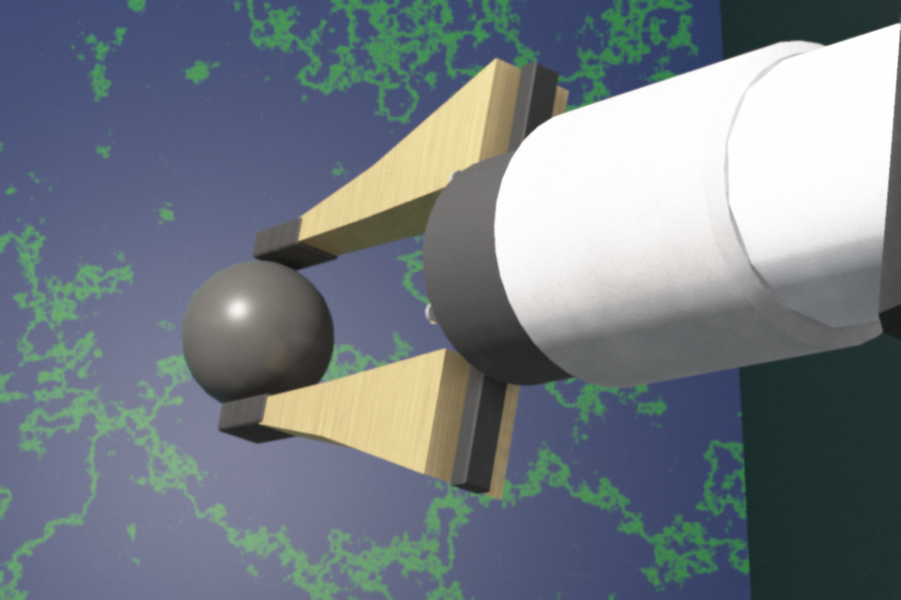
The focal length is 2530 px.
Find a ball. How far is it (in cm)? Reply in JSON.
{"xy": [257, 332], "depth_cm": 68.8}
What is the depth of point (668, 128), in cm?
52.6
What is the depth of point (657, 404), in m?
1.801
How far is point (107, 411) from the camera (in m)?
1.802
